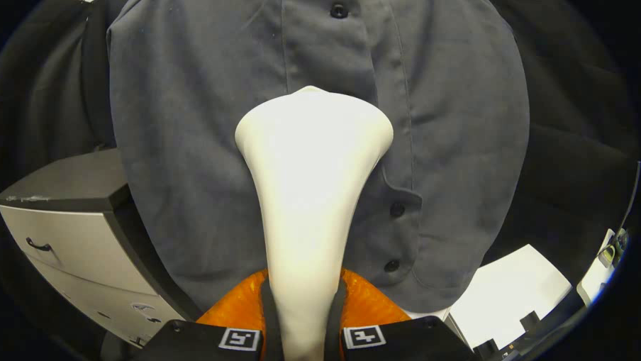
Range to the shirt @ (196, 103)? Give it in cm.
~16.0 cm.
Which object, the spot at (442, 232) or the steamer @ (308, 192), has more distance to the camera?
The spot at (442, 232).
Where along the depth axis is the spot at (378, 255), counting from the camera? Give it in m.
~0.194 m.
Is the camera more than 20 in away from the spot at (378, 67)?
No.
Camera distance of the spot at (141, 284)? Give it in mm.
~166 mm.
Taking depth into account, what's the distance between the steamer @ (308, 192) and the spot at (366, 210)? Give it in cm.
~8.6 cm.
